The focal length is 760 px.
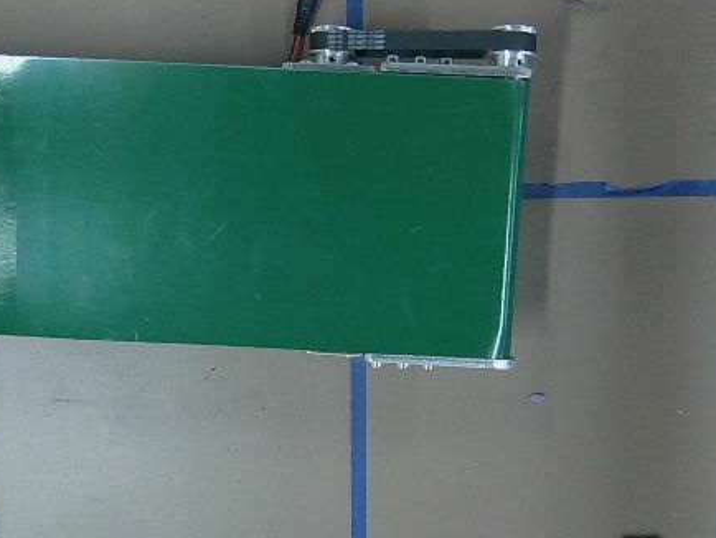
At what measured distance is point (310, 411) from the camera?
48.5cm

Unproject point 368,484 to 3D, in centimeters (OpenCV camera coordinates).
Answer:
(0.7, 13.9, 49.2)

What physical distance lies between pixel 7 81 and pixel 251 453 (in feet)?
0.862

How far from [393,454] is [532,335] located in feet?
0.381

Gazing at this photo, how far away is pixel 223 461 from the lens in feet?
1.598

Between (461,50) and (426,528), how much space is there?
0.299 metres

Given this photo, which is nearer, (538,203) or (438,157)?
(438,157)

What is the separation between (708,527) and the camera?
503 millimetres

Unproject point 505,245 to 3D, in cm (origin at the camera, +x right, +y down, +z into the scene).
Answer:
(7.8, -1.3, 40.7)

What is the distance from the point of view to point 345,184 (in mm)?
402

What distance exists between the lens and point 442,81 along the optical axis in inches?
15.61

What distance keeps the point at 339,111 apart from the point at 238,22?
109 mm

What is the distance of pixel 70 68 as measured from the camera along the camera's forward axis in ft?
1.285

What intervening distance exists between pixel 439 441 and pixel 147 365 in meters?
0.192

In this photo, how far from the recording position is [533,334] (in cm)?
48.5

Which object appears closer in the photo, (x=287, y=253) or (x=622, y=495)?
(x=287, y=253)

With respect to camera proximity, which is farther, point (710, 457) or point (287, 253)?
point (710, 457)

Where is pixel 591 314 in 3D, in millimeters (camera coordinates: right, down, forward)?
(146, 29, 485)

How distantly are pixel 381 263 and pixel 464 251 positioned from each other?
44 mm

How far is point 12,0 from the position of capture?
0.451 metres

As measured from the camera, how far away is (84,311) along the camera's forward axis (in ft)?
1.319
